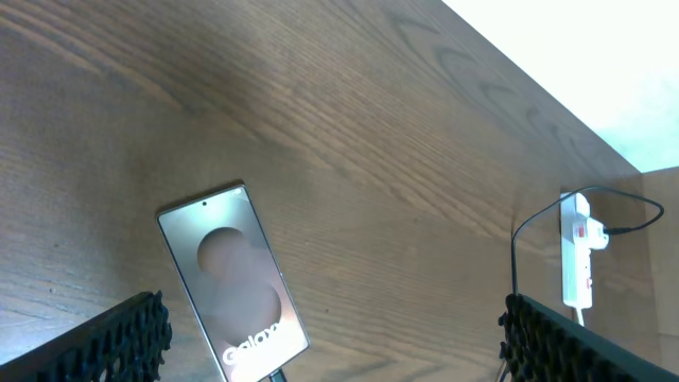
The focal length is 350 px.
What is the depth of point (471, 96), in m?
0.550
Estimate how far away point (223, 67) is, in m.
0.330
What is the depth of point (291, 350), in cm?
30.9
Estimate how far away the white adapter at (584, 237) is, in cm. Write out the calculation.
Actual size ≈ 20.0 cm
Edge pixels: (583, 196), (586, 308)
Apparent size = √((586 - 583)² + (308 - 196)²) = 112 px
Depth = focal length · actual size / apparent size = 350 · 20.0 / 112 = 62.5 cm
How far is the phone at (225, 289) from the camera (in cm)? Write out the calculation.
Actual size ≈ 7.6 cm
Edge pixels: (191, 304), (278, 268)
Apparent size = √((278 - 191)² + (304 - 268)²) = 94 px
Depth = focal length · actual size / apparent size = 350 · 7.6 / 94 = 28.3 cm
